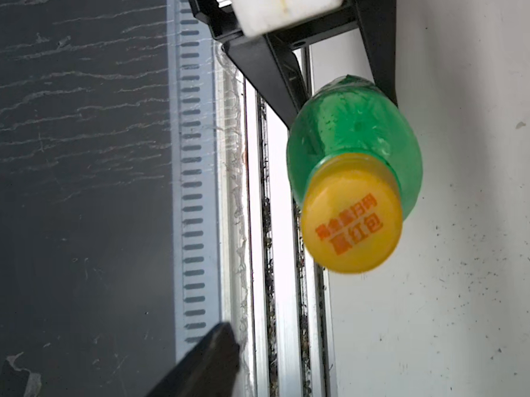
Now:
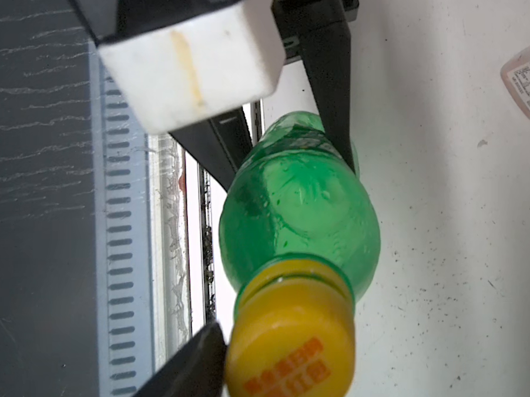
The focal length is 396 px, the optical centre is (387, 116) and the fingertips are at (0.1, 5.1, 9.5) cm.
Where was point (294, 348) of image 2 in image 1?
[354, 201]
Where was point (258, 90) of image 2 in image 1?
[328, 1]
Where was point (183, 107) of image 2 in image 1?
[272, 13]
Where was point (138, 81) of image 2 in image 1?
out of view
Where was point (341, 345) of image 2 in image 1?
[392, 207]
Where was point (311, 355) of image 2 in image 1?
[368, 208]
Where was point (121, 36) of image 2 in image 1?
out of view
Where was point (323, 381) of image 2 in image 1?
[377, 231]
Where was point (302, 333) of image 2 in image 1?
[361, 190]
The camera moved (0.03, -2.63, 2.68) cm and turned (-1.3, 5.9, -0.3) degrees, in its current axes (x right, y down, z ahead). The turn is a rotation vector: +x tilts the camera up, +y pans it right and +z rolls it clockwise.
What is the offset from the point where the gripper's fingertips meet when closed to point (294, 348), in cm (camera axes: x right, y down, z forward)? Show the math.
Match in image 1: (354, 201)
Lens distortion: small
With the camera's turn undone = (354, 201) rotated by (1.3, -5.9, 0.3) degrees = (312, 192)
Parallax in y = 192 - 348 = -156 px
Pixels from centre = 192 - 116 = 76 px
Depth = (focal length * move down - pixels from centre * move ahead) / parallax = (396 * (-2.63) - 76 * 2.68) / (-156) = (-1041.48 - 203.68) / (-156) = -1245.16 / (-156) = 8.0 cm
Right of the camera: about -1.9 cm
Down from the camera: about 4.3 cm
From the fingertips = (right, down, depth) - fingertips = (-1.9, 4.3, 8.0) - (0.1, 5.1, 9.5) = (-2.0, -0.8, -1.5) cm
Between the fingers? maybe
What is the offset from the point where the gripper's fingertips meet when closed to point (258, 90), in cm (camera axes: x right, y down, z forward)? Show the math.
Match in image 1: (328, 1)
Lens distortion: small, but non-square pixels can throw off triangulation
Estimated depth: about 9.2 cm
Right of the camera = (x - centre x) * depth / focal length = (258 - 387) * 9.2 / 396 = -3.0 cm
Down from the camera = (y - centre y) * depth / focal length = (90 - 116) * 9.2 / 396 = -0.6 cm
From the fingertips = (right, down, depth) - fingertips = (-3.0, -0.6, 9.2) - (0.1, 5.1, 9.5) = (-3.1, -5.7, -0.3) cm
Between the fingers? no
